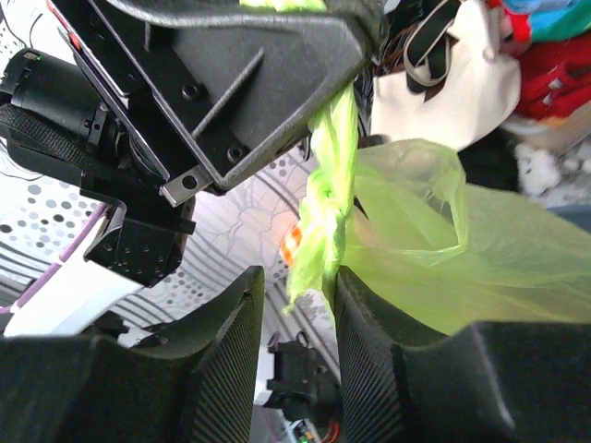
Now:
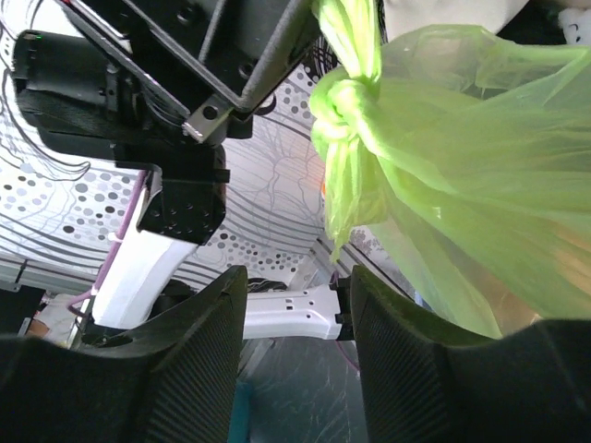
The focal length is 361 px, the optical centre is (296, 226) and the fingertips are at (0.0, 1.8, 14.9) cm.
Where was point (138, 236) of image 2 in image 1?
[82, 264]
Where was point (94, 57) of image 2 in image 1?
[89, 90]
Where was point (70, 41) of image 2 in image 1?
[68, 68]
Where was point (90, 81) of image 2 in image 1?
[78, 112]
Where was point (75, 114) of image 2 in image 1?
[52, 139]
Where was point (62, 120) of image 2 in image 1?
[37, 141]
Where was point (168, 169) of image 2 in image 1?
[133, 208]
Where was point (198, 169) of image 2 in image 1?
[164, 215]
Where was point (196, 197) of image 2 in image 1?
[154, 242]
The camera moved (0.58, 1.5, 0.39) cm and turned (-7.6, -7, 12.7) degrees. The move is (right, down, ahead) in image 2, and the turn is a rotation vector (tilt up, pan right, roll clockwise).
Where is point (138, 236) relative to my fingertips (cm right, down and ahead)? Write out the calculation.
Match in image 1: (82, 264)
Lens distortion: small, but the parallax is too slight for a reliable depth
Estimated depth ≈ 28.7 cm
Right of the camera ≈ -12.8 cm
Down from the camera ≈ 0.8 cm
Offset = (right, down, depth) - fingertips = (-12.8, 0.8, 28.7) - (0.0, 1.8, 14.9) = (-12.8, -1.0, 13.8) cm
Between the fingers? no
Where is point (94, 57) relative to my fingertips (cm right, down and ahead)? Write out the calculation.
Match in image 1: (89, 90)
Lens distortion: small
With the camera's turn undone = (89, 90) rotated by (7.6, 7, -12.7) degrees = (106, 88)
Shift in y = 88 - 57 = 31 px
Pixels from centre = 88 - 226 = -138 px
Depth = (focal length * move down - pixels from centre * move ahead) / shift = (361 * 1.5 - (-138) * 0.39) / 31 = (541.5 - (-53.82)) / 31 = 595.32 / 31 = 19.2 cm
Right of the camera ≈ -11.0 cm
Down from the camera ≈ -9.2 cm
Offset = (right, down, depth) - fingertips = (-11.0, -9.2, 19.2) - (0.0, 1.8, 14.9) = (-11.0, -11.0, 4.3) cm
Between the fingers? no
